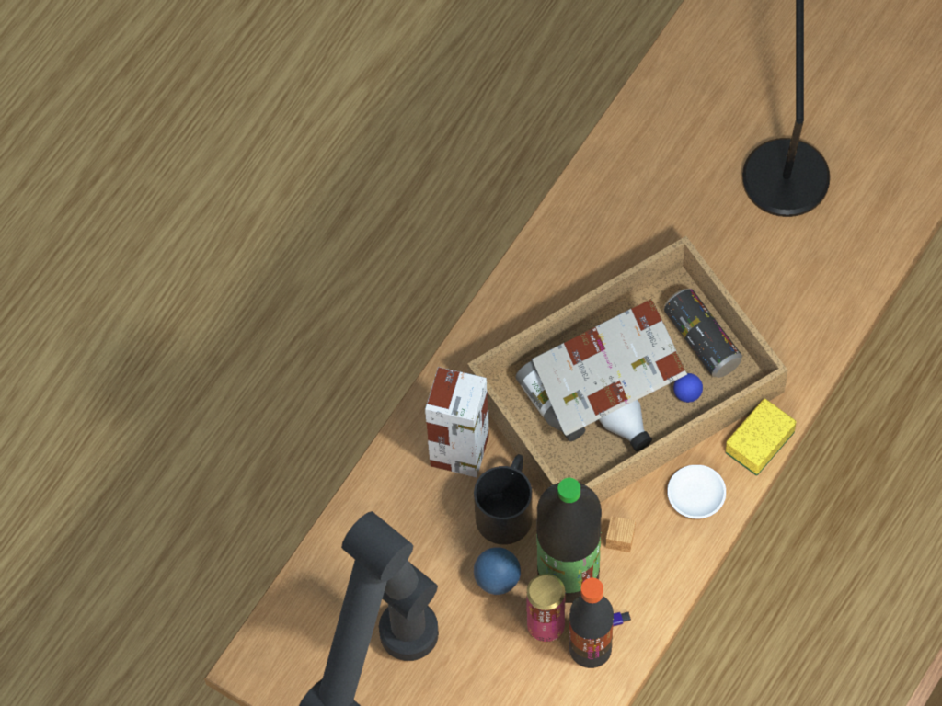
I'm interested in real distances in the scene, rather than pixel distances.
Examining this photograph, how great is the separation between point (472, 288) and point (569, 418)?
40.28 inches

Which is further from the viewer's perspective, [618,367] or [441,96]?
[441,96]

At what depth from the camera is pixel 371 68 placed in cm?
566.2

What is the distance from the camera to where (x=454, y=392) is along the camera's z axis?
14.312ft

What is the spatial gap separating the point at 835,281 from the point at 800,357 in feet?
0.446

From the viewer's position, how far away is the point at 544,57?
5663mm

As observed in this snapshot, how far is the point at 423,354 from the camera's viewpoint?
17.755 feet

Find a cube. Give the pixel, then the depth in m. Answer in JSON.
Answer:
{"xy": [620, 534], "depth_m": 4.442}

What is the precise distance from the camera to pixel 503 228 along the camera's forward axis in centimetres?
551.4

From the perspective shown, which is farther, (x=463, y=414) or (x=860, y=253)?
(x=860, y=253)

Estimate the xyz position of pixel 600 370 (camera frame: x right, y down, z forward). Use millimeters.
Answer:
(185, 24, 4489)

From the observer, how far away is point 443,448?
14.629 feet

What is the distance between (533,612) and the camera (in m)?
4.323

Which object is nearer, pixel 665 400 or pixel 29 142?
pixel 665 400

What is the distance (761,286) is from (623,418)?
323 mm

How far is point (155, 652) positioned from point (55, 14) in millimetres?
1261

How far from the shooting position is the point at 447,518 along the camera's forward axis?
14.755ft

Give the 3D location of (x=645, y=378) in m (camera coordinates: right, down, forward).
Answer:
(0.248, 0.036, 4.459)
